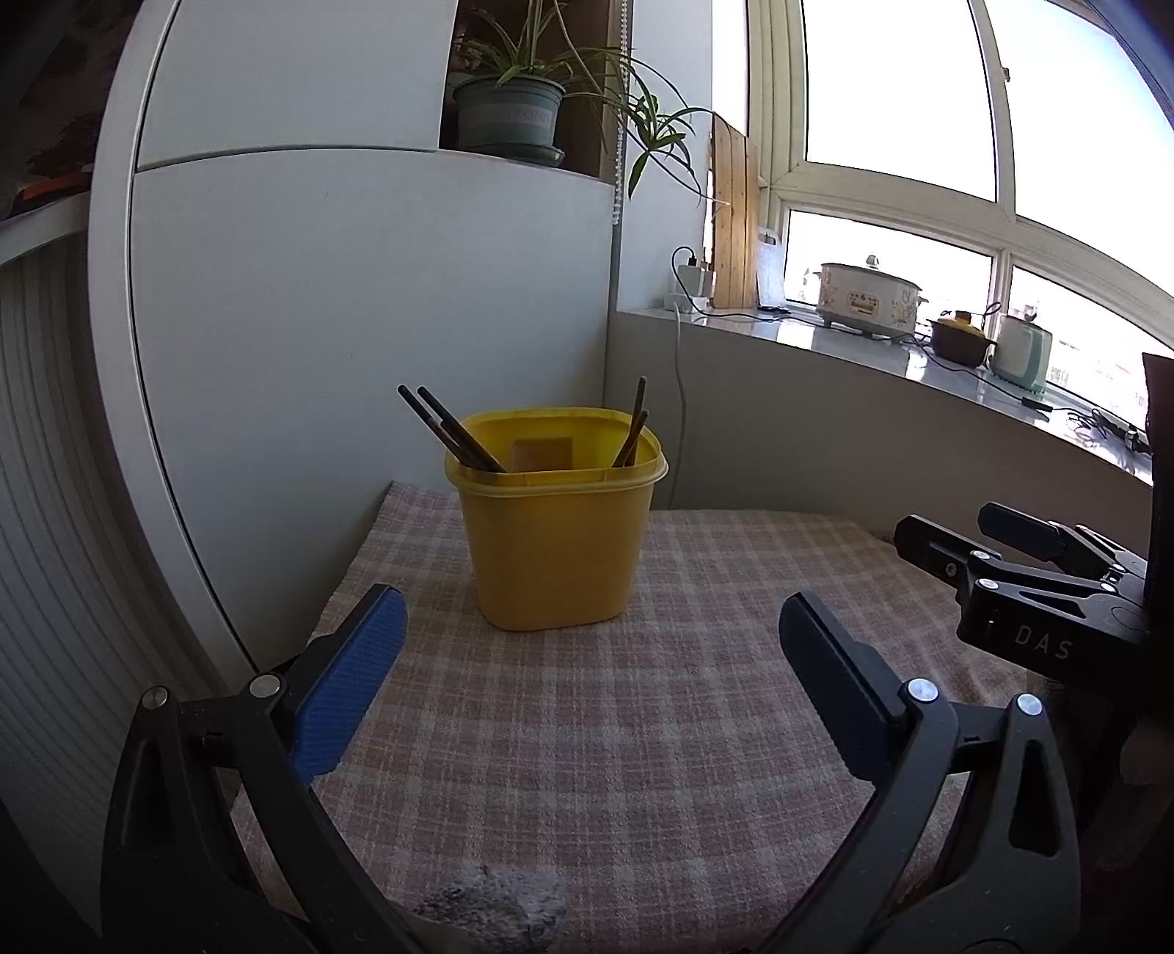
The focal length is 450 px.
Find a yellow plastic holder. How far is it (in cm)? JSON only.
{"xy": [556, 528], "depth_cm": 27.8}
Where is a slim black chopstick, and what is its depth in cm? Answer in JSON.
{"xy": [486, 461], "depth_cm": 25.4}
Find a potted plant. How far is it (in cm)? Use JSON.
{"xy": [507, 111], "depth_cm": 42.3}
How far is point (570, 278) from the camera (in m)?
0.585
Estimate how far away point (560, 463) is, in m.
0.378
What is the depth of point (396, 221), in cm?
36.7
